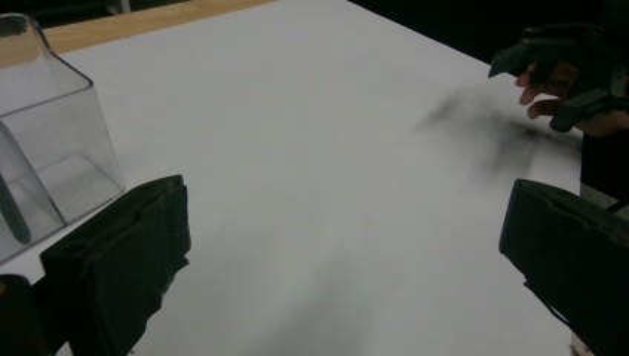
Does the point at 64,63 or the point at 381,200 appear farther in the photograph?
the point at 381,200

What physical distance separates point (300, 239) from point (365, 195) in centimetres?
7.6

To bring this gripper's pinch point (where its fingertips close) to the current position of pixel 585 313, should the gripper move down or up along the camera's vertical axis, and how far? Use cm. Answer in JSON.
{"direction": "down", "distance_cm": 2.1}

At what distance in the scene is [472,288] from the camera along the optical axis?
23.4cm

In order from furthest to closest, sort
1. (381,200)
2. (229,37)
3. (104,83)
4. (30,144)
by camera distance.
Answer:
(229,37) → (104,83) → (381,200) → (30,144)

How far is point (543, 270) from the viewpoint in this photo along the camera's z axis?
74 millimetres

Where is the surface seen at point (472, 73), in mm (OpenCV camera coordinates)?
(251, -164, 502)

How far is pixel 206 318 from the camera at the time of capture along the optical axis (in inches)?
7.15

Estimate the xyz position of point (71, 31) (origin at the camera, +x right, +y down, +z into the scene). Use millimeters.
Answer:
(-292, -177, 386)

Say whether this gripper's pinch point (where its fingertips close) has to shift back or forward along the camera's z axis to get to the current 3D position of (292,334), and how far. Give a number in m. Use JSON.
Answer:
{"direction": "forward", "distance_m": 0.073}

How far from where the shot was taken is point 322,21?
52.0 cm

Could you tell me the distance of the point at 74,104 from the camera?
0.536 feet

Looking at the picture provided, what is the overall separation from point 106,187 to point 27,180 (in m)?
0.048

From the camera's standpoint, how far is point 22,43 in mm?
177

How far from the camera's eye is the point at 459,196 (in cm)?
30.0

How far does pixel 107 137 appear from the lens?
19.2 cm

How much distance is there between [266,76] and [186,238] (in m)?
0.313

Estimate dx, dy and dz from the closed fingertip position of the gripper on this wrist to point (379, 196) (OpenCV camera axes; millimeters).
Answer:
(46, 10, 165)

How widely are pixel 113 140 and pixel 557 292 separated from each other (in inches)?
11.34

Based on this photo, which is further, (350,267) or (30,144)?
(350,267)

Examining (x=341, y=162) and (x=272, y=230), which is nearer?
(x=272, y=230)

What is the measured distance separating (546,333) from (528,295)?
26 mm

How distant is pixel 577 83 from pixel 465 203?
0.181 meters

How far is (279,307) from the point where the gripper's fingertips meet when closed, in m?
0.114

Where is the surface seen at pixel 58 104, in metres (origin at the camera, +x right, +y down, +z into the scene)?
(-0.125, -0.036, 0.157)

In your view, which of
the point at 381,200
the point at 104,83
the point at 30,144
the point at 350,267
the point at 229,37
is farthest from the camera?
the point at 229,37

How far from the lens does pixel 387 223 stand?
25.9cm
